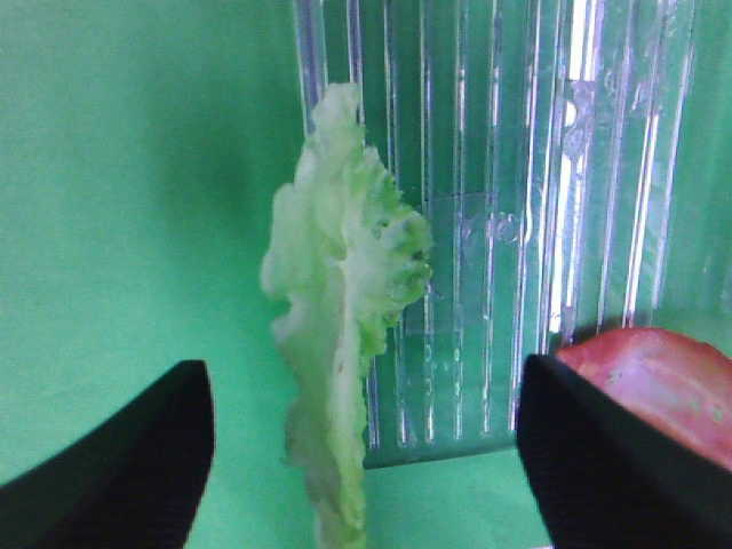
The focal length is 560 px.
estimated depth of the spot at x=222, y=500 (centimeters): 21.8
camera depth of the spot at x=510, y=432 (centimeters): 22.5
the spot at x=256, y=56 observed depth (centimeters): 16.8
